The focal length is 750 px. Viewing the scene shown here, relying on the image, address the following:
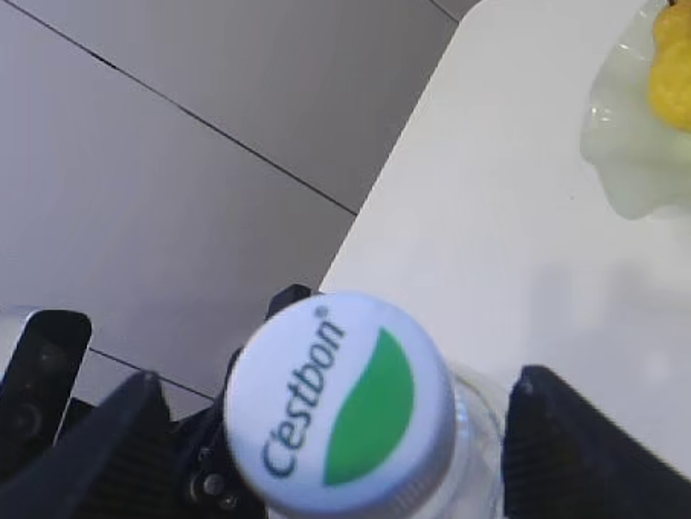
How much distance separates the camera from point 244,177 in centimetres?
131.2

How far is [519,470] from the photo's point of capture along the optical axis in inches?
4.33

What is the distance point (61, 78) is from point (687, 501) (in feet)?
3.938

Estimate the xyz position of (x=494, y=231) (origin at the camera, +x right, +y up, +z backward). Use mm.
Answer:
(129, 25, -647)

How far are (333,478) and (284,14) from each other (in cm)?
126.5

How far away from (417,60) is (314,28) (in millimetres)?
222

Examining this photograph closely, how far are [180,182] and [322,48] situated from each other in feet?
1.137

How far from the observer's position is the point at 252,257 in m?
1.356

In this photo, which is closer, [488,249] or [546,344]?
[546,344]

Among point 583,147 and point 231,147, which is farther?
point 231,147

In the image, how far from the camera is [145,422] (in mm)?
102

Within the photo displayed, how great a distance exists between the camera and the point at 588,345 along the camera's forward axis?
0.512 metres

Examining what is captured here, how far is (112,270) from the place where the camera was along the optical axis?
1250 millimetres

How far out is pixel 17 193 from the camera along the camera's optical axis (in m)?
1.156

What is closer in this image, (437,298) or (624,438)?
(624,438)

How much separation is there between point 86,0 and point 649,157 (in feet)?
3.011

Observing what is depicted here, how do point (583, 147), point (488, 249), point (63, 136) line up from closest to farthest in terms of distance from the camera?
point (583, 147) < point (488, 249) < point (63, 136)

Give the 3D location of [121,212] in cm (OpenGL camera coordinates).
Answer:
(-37.0, 7.7, -123.2)

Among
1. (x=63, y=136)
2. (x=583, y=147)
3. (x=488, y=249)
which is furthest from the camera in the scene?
(x=63, y=136)

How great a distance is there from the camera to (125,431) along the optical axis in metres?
0.095

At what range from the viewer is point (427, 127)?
32.37 inches

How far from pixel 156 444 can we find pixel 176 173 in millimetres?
1190

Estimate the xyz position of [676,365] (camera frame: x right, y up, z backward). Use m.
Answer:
(0.197, -0.063, -0.454)
